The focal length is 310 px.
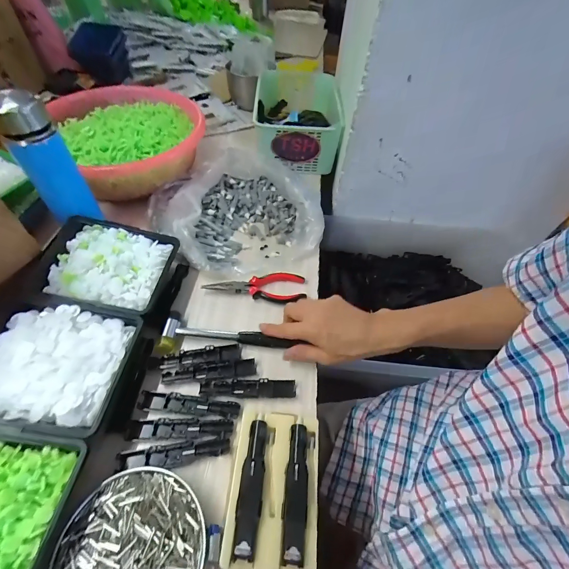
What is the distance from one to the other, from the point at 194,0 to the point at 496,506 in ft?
6.288

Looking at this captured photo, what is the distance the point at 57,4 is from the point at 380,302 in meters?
1.827

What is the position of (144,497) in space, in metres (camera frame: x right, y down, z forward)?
(-0.139, 0.212, 0.306)

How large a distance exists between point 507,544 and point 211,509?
0.275 metres

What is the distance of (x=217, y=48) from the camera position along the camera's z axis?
3.793 ft

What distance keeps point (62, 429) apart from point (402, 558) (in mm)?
371

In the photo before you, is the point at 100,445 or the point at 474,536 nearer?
the point at 474,536

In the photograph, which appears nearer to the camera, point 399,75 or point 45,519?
point 45,519

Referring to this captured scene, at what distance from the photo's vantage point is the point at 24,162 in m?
0.410

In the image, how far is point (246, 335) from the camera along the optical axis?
1.422 ft

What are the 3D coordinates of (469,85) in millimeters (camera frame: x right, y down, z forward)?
(315, -340, 526)

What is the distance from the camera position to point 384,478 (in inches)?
16.44

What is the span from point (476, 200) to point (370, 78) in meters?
0.373

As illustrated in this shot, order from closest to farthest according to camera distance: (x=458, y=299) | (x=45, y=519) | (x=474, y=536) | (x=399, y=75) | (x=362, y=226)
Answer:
(x=45, y=519)
(x=474, y=536)
(x=458, y=299)
(x=399, y=75)
(x=362, y=226)

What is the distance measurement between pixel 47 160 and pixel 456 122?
2.246 feet

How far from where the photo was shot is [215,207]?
23.58 inches

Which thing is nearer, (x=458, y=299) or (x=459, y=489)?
(x=459, y=489)

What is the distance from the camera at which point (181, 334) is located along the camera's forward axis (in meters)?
0.428

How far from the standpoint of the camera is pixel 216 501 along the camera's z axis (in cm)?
32.5

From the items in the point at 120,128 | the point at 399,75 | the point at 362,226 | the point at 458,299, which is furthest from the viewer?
the point at 362,226

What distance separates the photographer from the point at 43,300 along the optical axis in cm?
39.0

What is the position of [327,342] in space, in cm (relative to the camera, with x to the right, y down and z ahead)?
(5.3, 7.1, 37.8)

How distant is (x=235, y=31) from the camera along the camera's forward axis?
1.191 metres
